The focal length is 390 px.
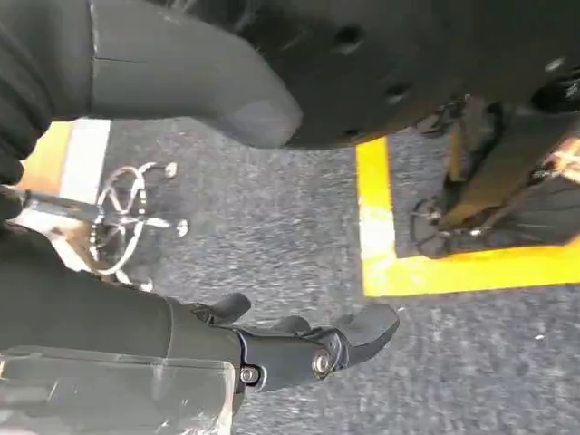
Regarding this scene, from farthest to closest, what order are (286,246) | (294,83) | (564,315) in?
1. (286,246)
2. (564,315)
3. (294,83)

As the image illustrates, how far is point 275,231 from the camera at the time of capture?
872 mm

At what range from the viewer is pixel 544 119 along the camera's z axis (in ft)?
0.838

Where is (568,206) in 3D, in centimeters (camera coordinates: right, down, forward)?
(37.1, -1.5, 51.6)

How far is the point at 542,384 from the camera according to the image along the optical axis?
1.636 ft

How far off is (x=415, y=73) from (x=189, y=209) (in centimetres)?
100.7

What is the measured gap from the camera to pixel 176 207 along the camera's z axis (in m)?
1.130

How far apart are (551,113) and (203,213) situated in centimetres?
89.7

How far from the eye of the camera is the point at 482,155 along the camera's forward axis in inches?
12.60

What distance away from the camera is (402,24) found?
0.377 feet

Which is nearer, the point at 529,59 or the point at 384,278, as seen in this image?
the point at 529,59

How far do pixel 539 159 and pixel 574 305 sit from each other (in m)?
0.293

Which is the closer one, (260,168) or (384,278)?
(384,278)

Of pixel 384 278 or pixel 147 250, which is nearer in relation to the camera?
pixel 384 278

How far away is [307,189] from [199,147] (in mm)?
438

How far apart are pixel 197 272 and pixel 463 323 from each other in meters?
0.654

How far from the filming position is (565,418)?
47.6 centimetres

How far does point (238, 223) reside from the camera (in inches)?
37.47

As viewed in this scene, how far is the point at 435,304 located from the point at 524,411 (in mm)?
176

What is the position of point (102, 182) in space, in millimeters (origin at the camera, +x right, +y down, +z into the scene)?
(-712, -133, 1490)

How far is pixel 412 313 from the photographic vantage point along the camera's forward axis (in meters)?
0.629

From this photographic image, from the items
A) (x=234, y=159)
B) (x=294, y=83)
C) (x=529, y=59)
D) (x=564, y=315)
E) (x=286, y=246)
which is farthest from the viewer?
(x=234, y=159)

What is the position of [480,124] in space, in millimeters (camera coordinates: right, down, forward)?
(149, -73, 306)
